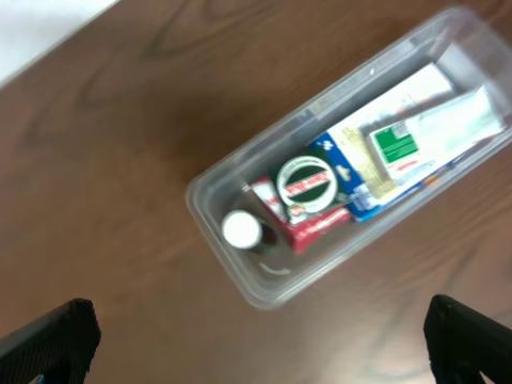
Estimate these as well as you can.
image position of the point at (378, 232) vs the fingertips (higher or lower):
Higher
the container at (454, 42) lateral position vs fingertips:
0.21 metres right
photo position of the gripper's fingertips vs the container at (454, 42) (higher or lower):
Lower
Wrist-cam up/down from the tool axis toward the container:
Up
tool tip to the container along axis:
0.32 metres
